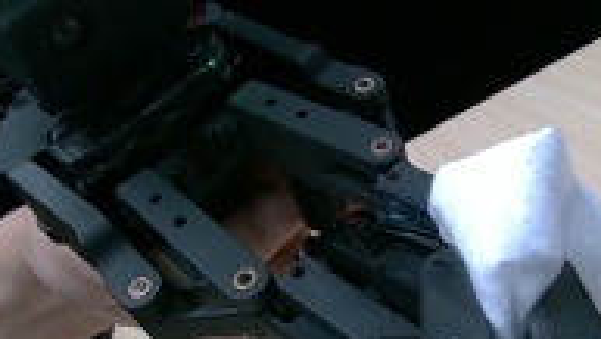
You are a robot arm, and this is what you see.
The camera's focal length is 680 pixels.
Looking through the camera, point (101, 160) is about 16.6 centimeters away.
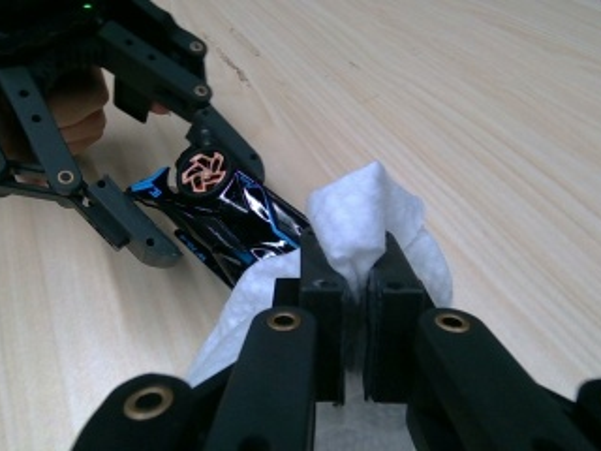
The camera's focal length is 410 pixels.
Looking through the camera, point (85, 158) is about 25.4 centimeters away.
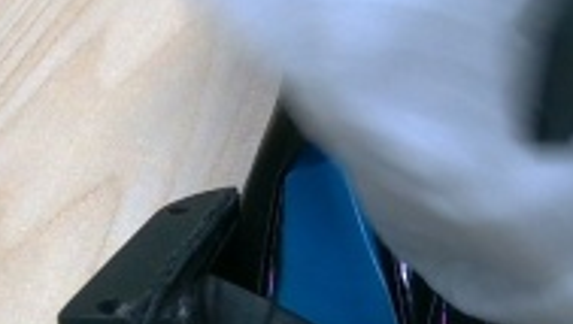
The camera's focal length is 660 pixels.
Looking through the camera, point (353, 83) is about 6.2 centimeters away.
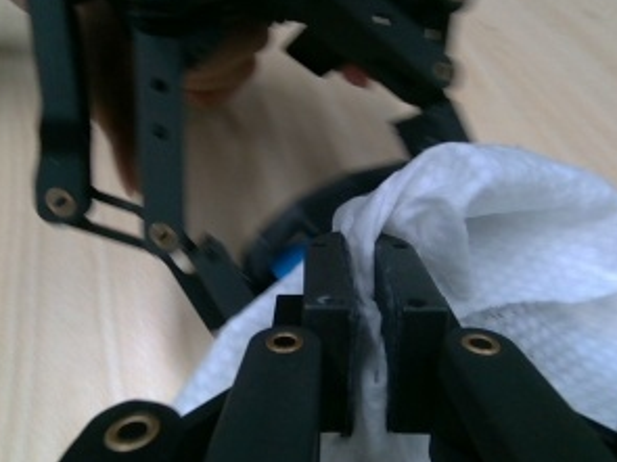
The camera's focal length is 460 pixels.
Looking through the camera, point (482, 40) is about 22.7 centimeters away.
